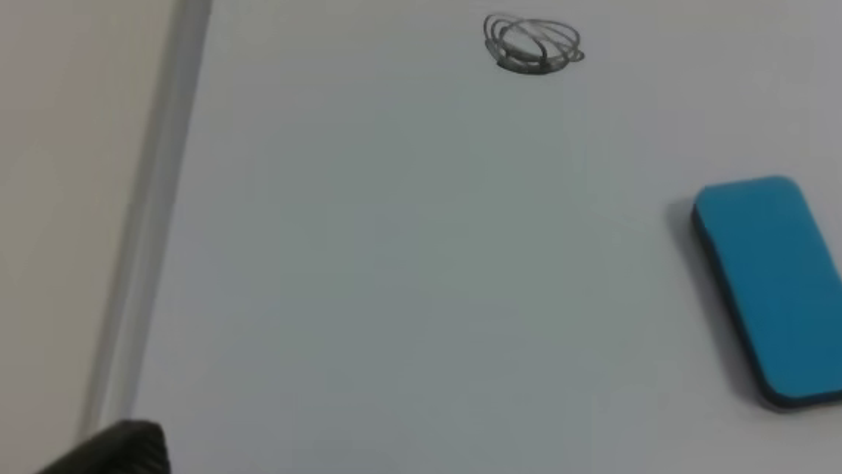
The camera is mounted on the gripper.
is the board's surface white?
Yes, it's white.
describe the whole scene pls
The view is mostly a white board surface, with a scribble of dark loops near the top and a blue rounded block with a black underside at the right. A pale frame edge runs down the left side with a beige area beyond it. Something dark pokes into the bottom left corner.
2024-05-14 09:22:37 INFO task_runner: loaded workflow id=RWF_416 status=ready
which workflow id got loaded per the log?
The loaded workflow id is RWF_416.
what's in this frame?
A whiteboard with a dark scribble near the top and a blue block with a black base on the right.
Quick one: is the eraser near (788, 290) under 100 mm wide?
Yes.
